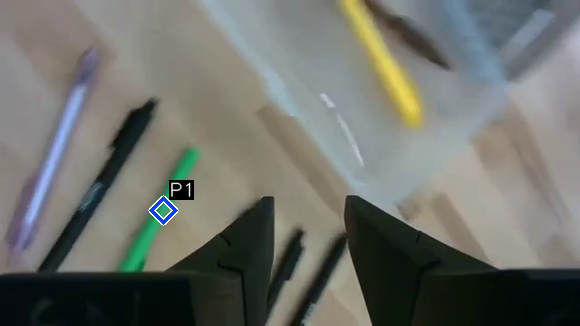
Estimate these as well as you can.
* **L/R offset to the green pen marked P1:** left by 9.7 centimetres
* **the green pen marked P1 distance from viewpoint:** 19.8 centimetres
